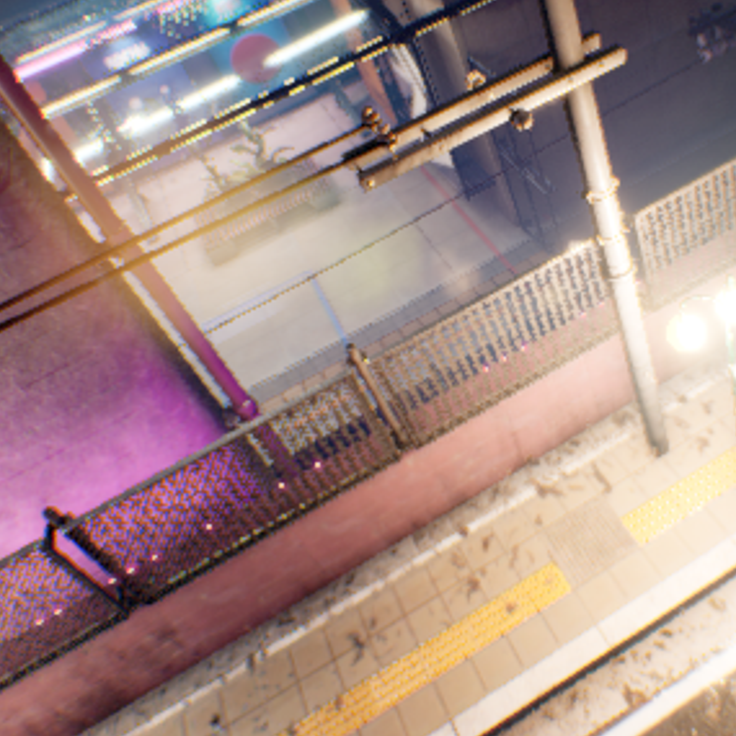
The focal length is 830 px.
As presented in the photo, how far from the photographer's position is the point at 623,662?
22.2 feet

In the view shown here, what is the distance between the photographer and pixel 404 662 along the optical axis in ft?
24.2

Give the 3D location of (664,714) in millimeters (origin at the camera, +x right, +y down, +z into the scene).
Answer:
(2345, 2682, 6405)

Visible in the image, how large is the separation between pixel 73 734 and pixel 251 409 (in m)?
3.43

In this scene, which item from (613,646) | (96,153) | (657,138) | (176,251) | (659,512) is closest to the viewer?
(613,646)

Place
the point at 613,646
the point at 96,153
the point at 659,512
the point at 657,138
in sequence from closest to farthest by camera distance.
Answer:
1. the point at 613,646
2. the point at 659,512
3. the point at 657,138
4. the point at 96,153

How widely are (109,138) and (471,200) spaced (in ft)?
42.9

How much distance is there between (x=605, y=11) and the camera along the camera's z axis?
17533 millimetres

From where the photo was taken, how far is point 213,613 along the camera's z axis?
25.8ft

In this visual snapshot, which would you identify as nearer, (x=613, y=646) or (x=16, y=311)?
(x=613, y=646)

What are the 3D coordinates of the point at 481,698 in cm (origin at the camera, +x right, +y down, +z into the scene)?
(97, 264, 689)

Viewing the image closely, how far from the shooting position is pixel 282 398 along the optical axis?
64.0 ft

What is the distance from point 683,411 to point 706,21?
7.72 m

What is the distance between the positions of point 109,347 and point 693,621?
18.3 ft

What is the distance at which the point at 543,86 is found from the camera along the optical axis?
4.80 m

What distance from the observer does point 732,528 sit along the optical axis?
22.6 feet

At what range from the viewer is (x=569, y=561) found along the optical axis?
7329 mm

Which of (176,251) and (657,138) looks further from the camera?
(176,251)

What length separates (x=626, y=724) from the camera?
6.48 metres

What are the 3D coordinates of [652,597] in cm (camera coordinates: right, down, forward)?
(240, 191, 680)

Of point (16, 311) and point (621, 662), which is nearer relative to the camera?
point (621, 662)

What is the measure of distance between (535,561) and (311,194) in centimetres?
1802

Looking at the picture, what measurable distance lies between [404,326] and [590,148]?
1434 centimetres
